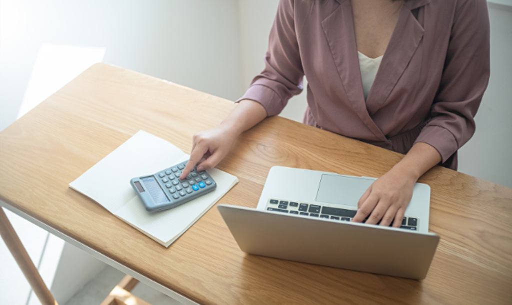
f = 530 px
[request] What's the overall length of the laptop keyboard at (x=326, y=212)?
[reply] Approximately 0.251 meters.
